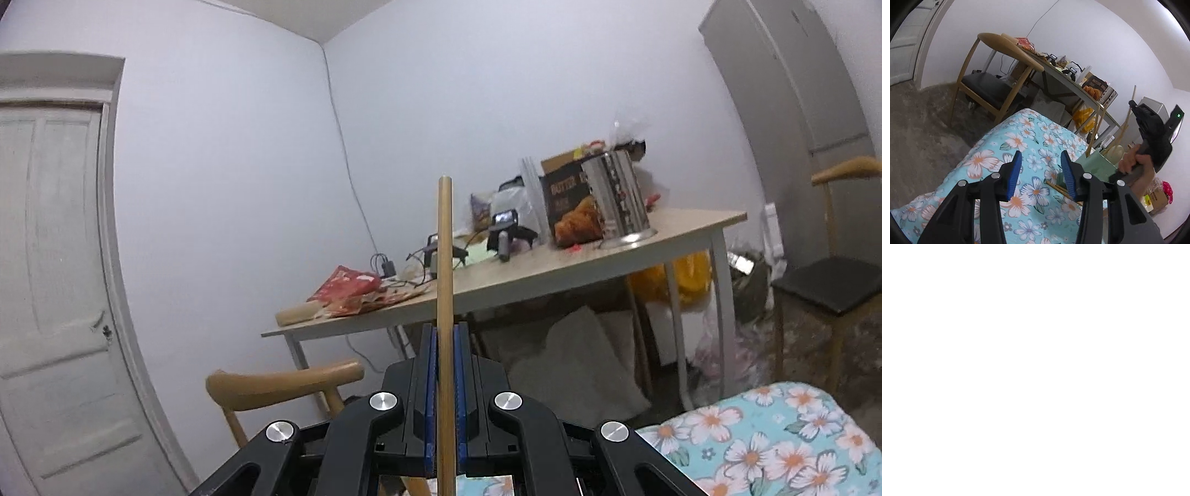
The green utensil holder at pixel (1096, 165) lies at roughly 22cm from the camera.
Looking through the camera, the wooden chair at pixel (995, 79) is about 79cm away.
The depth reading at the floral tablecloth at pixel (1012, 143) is 28cm.
